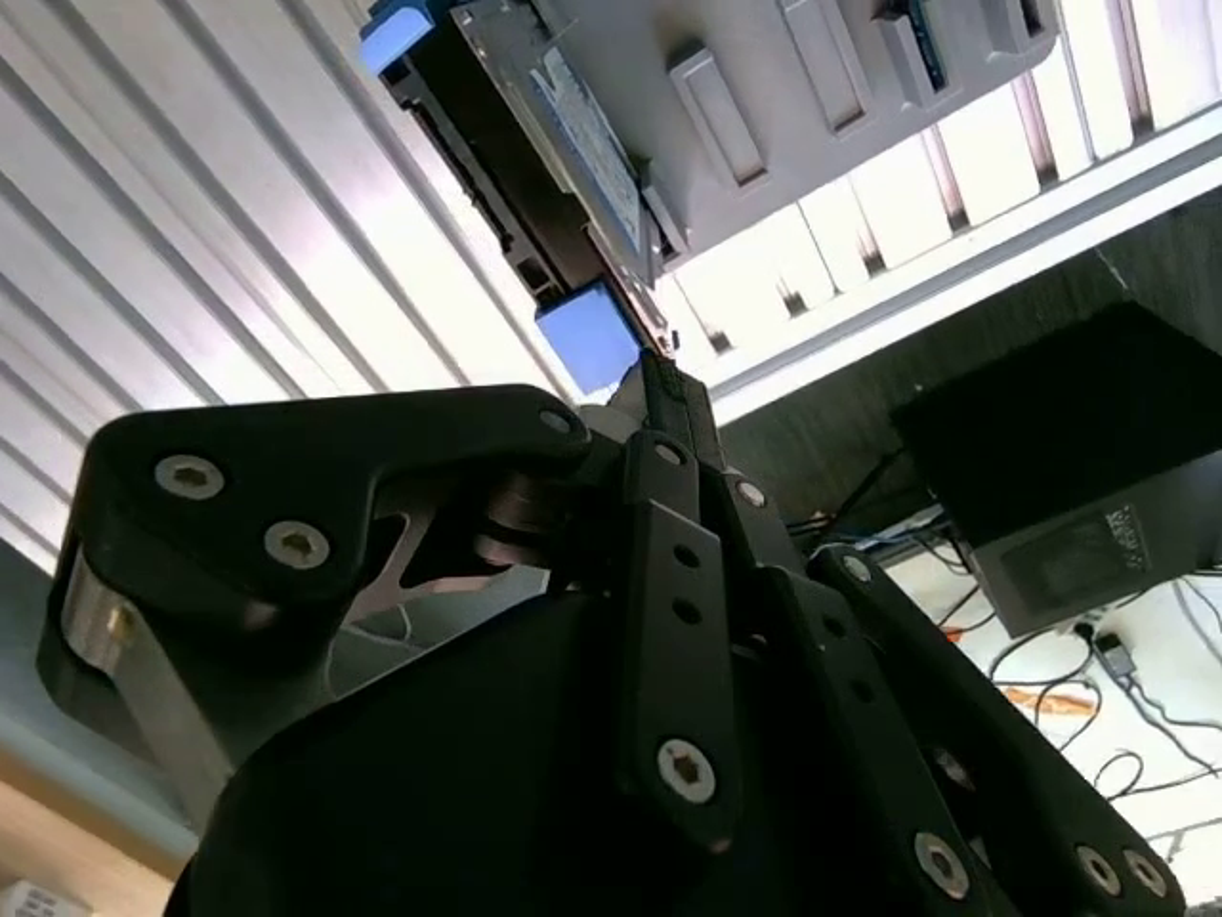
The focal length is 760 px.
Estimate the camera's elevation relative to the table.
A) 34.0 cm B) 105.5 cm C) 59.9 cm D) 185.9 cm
A) 34.0 cm
